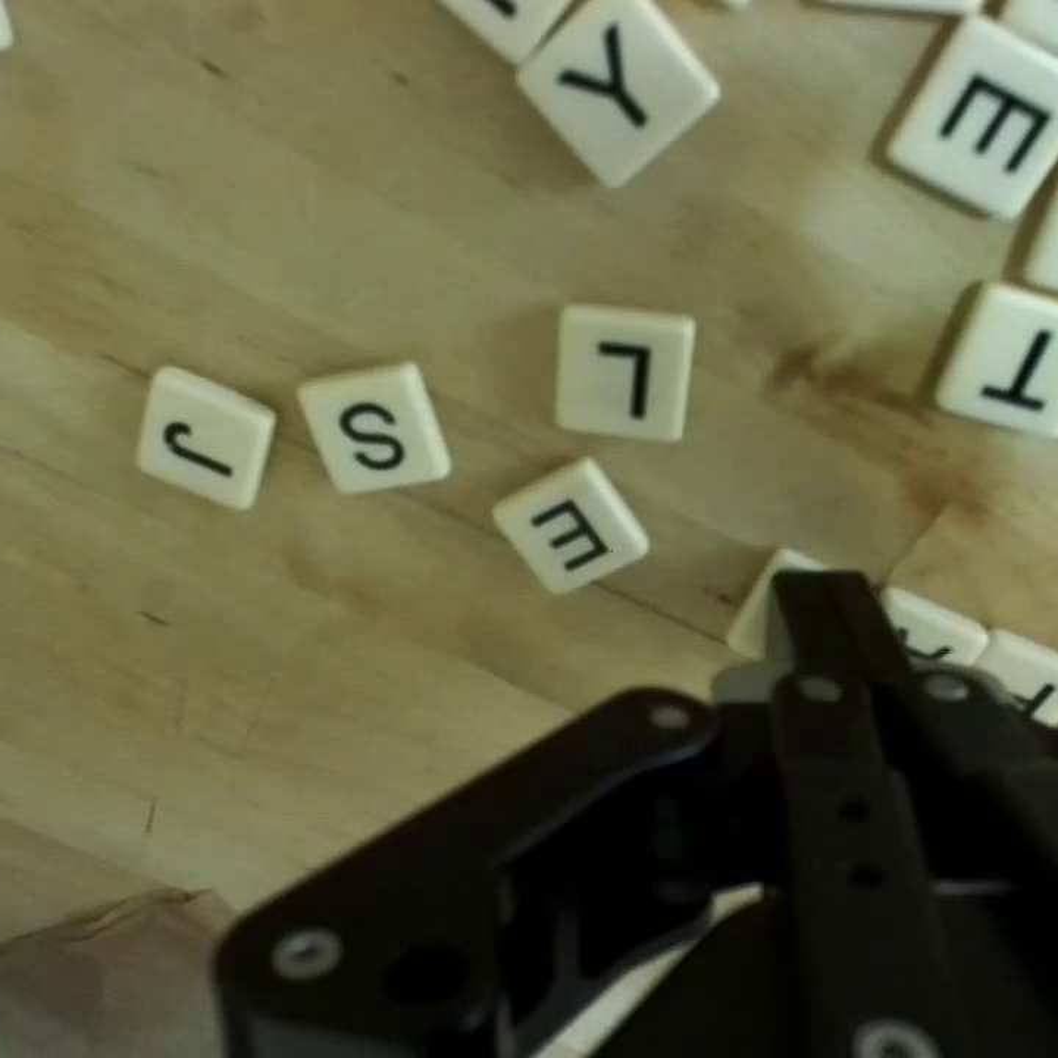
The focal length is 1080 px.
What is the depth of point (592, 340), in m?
0.15
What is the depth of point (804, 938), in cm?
7.9
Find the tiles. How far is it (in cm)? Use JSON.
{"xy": [622, 397], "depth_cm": 15.5}
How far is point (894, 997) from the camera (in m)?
0.07
